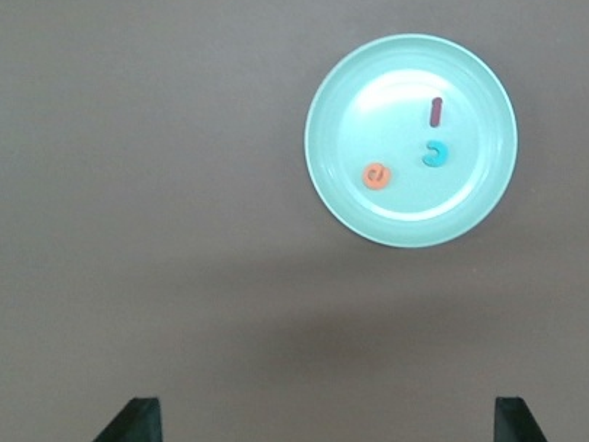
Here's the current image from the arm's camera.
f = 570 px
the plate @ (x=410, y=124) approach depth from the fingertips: 38.6 centimetres
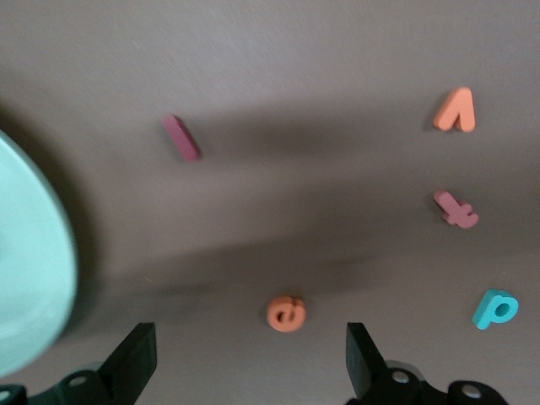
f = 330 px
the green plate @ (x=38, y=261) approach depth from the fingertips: 4.1 centimetres
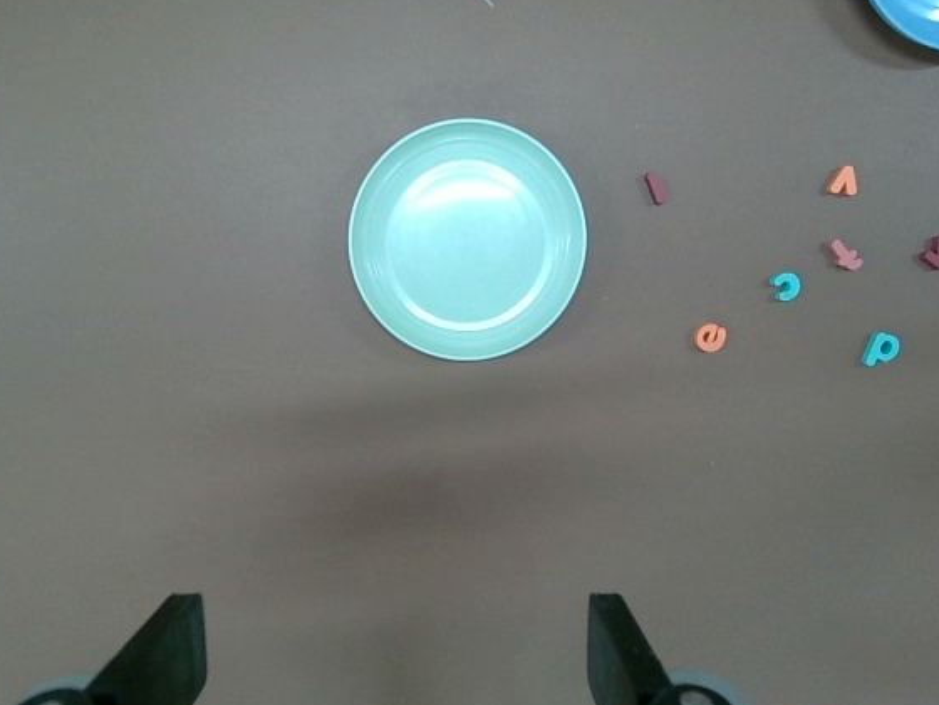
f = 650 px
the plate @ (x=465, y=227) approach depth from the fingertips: 40.4 centimetres
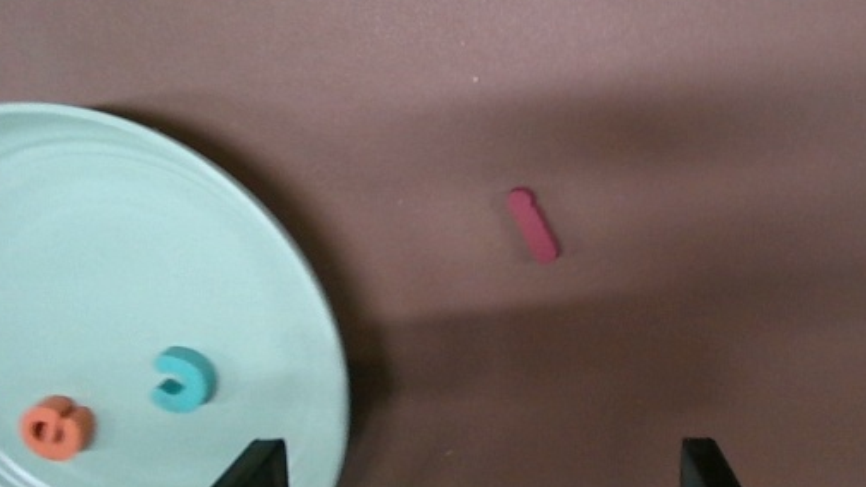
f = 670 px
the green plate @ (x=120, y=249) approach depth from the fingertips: 8.3 centimetres
